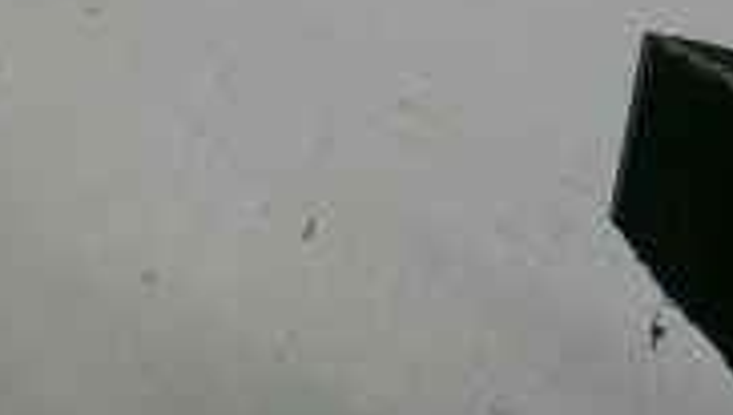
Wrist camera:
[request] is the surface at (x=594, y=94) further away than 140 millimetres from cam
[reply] yes
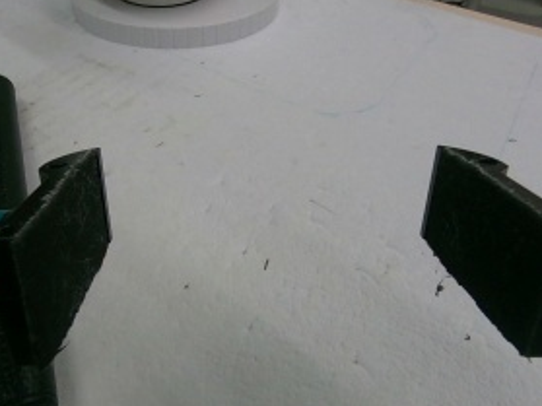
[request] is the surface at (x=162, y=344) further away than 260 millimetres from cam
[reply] no
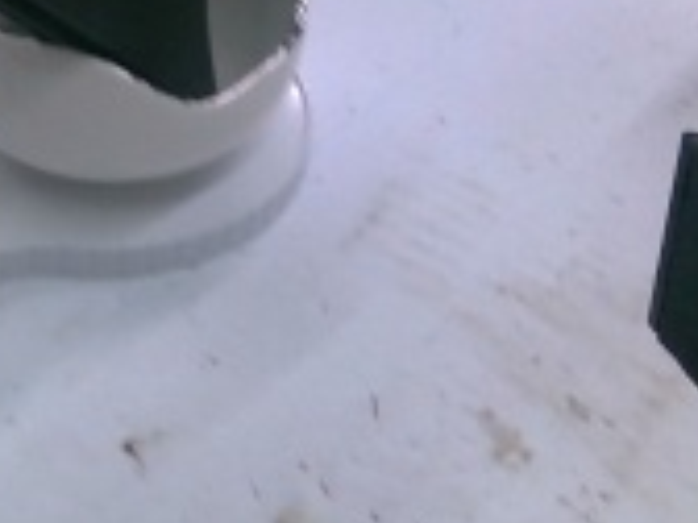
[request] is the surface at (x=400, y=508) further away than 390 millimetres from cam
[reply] no
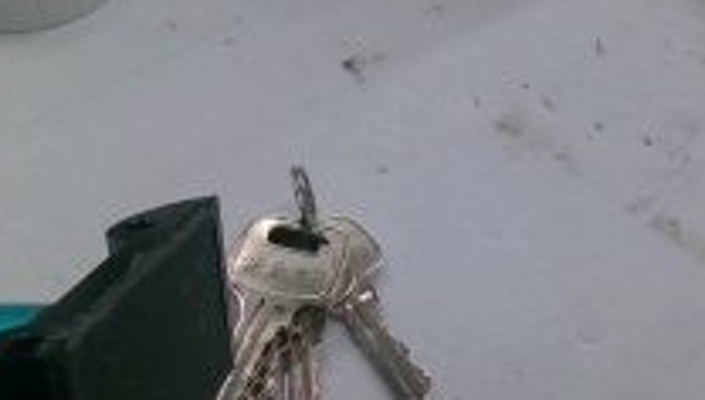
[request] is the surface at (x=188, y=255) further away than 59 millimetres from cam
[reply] yes
